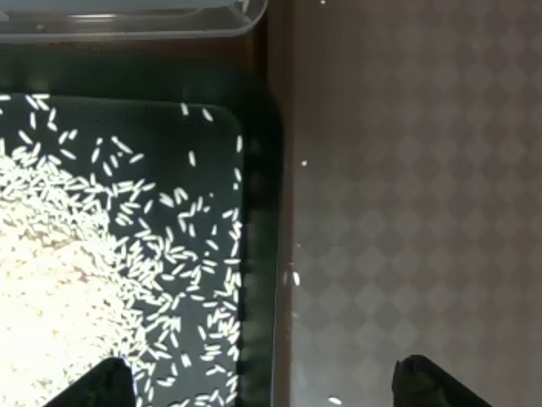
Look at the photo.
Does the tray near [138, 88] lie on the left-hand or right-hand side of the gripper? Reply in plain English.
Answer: With respect to the fingers, the tray near [138, 88] is located on the left.
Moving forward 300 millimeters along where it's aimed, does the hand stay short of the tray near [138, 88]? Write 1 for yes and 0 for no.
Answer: 0
